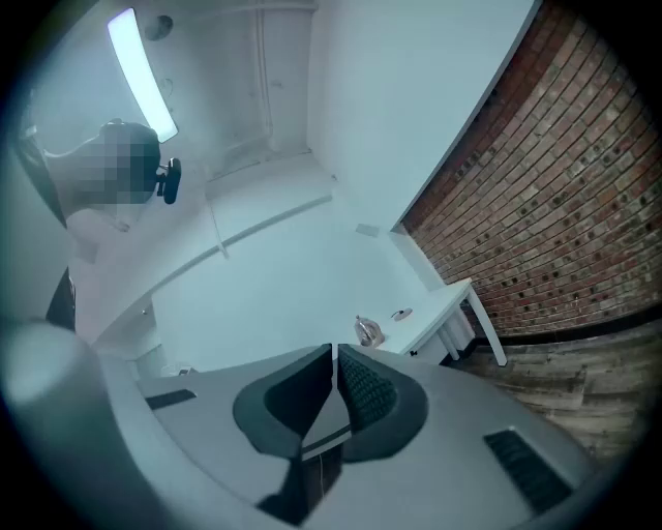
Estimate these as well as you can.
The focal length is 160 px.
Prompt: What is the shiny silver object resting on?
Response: On the table

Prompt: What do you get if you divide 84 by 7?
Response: 12

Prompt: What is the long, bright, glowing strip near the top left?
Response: It is a ceiling light.

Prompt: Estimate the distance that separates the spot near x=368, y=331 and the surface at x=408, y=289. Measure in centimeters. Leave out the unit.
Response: 69

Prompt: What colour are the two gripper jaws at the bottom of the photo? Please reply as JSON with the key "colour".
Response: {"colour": "black"}

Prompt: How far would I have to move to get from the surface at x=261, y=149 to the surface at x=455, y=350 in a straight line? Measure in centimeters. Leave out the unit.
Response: 301

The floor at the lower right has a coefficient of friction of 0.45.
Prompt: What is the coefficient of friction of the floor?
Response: The floor's coefficient of friction is 0.45.

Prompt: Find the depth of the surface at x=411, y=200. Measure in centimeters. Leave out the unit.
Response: 97

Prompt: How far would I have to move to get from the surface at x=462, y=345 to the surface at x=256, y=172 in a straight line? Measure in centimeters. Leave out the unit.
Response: 273

